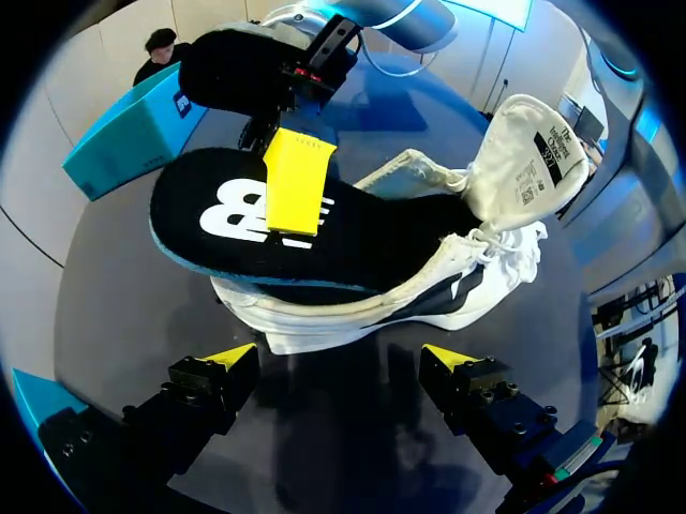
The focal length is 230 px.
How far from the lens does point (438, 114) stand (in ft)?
1.163

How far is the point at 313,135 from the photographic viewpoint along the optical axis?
7.9 centimetres

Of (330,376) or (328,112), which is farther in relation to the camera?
(328,112)

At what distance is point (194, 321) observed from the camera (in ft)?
0.589

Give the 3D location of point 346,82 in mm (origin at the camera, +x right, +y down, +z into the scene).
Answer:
(13, -415, 404)

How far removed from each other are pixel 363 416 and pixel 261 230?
0.533ft

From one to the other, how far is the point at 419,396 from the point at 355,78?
623mm

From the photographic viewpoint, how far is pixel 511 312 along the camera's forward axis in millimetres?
189

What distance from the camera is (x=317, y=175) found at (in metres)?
0.078

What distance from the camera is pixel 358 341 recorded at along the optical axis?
0.179m

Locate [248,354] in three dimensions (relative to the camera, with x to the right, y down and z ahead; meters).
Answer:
(-0.045, 0.045, 0.098)

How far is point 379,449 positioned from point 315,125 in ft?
0.732

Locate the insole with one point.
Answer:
(363, 242)

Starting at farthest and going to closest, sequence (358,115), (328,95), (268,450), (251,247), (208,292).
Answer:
(358,115)
(208,292)
(268,450)
(328,95)
(251,247)

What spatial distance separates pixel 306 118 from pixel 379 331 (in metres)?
0.164

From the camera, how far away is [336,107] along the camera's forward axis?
34.1 centimetres

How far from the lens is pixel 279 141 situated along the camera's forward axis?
0.072 m

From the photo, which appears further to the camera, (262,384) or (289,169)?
(262,384)
